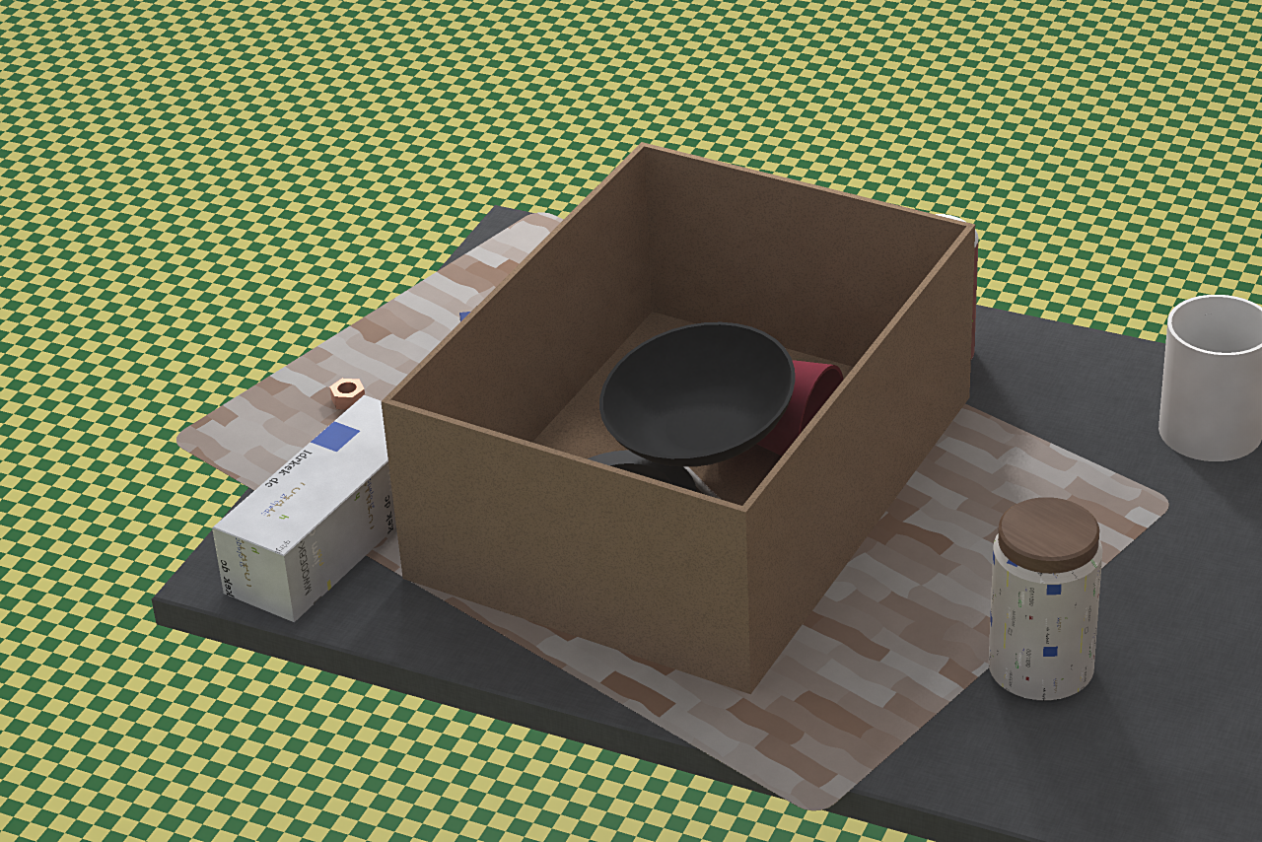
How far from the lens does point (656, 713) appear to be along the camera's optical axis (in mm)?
2018

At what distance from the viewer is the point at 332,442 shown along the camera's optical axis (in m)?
2.19

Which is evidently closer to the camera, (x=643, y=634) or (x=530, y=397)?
(x=643, y=634)

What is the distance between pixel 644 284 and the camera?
2391 mm

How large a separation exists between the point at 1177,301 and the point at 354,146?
1182mm

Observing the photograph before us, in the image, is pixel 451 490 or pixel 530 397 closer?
pixel 451 490

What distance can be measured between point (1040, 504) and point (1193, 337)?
33.9 centimetres

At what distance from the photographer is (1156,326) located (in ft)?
11.54

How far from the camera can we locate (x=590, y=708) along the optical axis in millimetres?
2026

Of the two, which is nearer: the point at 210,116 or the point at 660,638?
the point at 660,638

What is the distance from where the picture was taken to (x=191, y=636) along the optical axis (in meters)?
3.13

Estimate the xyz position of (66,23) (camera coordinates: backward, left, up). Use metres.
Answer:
(-4.286, 0.866, 0.610)

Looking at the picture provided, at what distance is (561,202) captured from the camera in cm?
381.2

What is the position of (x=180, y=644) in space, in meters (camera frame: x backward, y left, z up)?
(-3.117, 0.502, -0.249)

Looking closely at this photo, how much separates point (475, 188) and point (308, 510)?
1.78m

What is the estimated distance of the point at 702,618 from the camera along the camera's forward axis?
201.0cm

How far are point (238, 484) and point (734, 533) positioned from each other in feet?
4.92
